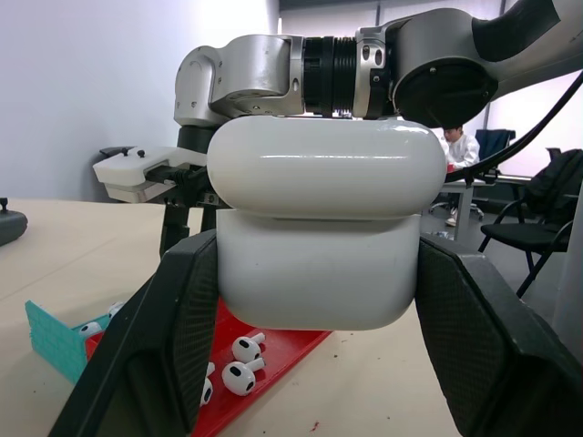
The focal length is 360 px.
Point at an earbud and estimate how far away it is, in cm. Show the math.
Position in the image: (246, 348)
Endpoints: (232, 352), (259, 346)
Apparent span = sqrt((259 - 232)**2 + (352 - 346)**2) = 28 px
Real span ~ 1.7 cm
Depth = focal length * real span / apparent span = 360 * 1.7 / 28 = 21.9 cm
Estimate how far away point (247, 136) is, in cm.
7.9
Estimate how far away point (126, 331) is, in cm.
6.2
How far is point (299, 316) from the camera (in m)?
0.09
